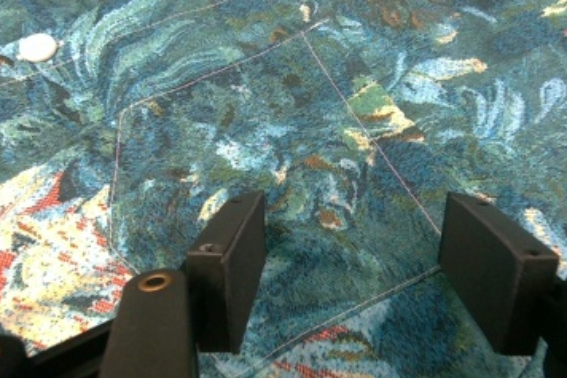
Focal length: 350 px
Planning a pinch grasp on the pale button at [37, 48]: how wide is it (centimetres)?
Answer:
1.5 centimetres.
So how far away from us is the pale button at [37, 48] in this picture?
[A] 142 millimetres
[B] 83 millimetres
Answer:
[A] 142 millimetres
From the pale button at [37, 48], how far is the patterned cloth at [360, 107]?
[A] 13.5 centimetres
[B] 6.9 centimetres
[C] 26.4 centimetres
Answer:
[A] 13.5 centimetres
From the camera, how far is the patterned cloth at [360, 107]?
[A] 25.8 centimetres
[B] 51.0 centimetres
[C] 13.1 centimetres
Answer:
[C] 13.1 centimetres
